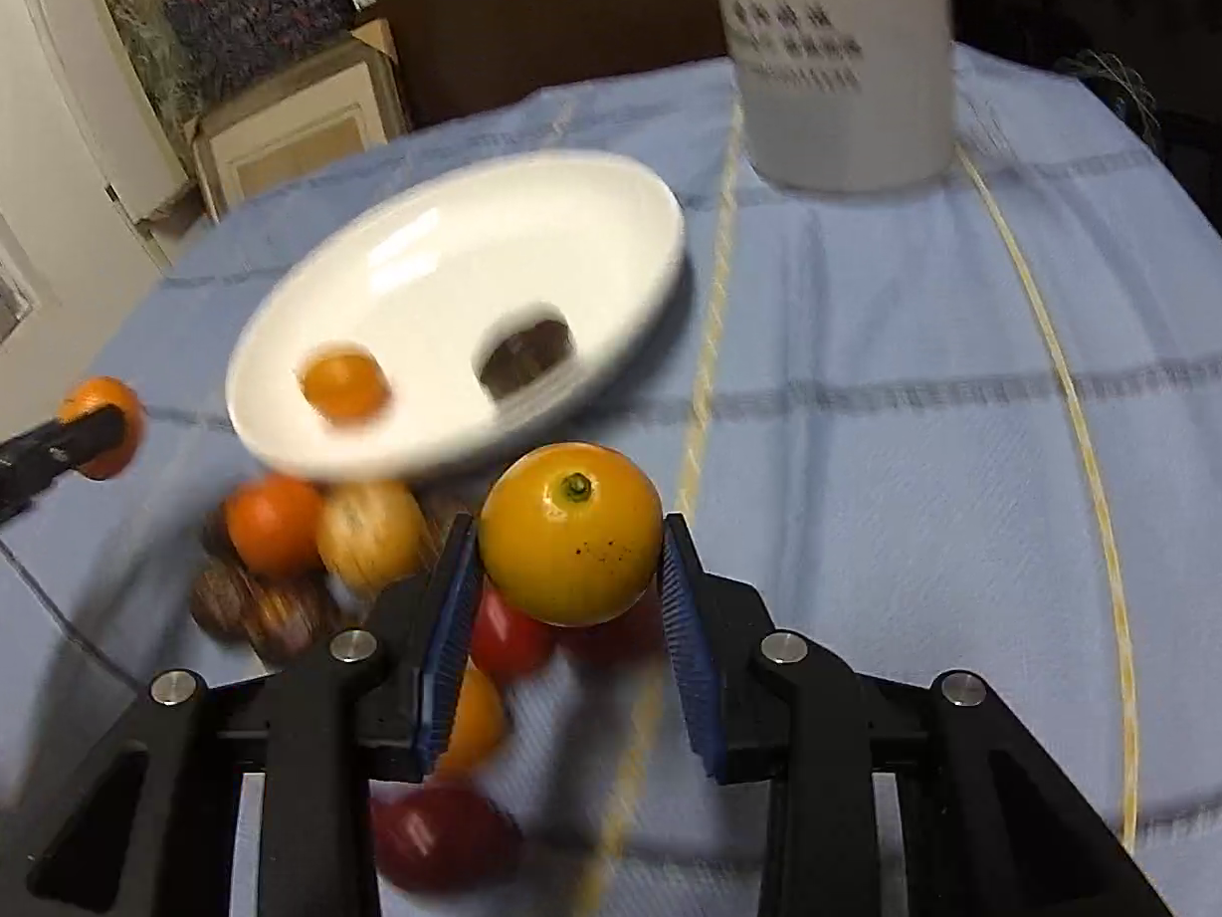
(1) Tell me whether the yellow-orange fruit at x=573, y=533 has to head closer to the camera or farther from the camera to reach the plate at x=419, y=257.
Solution: farther
(2) The yellow-orange fruit at x=573, y=533 won't move. To reach it, does the plate at x=419, y=257 go up or down in the image?
Solution: down
(3) Is the yellow-orange fruit at x=573, y=533 narrow enough for gripper fingers that max out at 50 millimeters? Yes or no?
Solution: yes
(4) Tell me: right or left, which way does the plate at x=419, y=257 have to move to be centred across the width of the photo?
Solution: right
